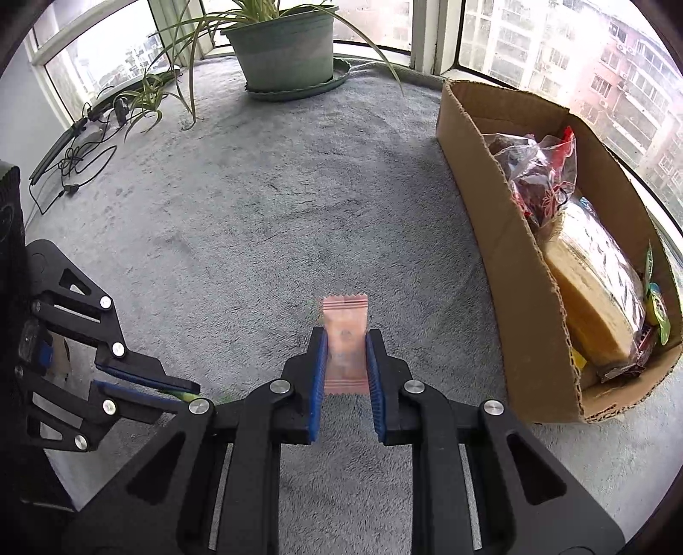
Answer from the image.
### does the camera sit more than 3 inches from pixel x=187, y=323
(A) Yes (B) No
A

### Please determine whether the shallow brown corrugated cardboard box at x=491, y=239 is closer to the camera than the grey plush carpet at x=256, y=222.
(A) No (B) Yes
B

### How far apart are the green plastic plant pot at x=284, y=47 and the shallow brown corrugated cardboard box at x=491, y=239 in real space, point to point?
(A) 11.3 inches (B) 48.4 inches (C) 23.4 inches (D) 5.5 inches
A

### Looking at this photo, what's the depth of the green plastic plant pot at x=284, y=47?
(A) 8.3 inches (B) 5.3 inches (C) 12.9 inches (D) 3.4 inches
A

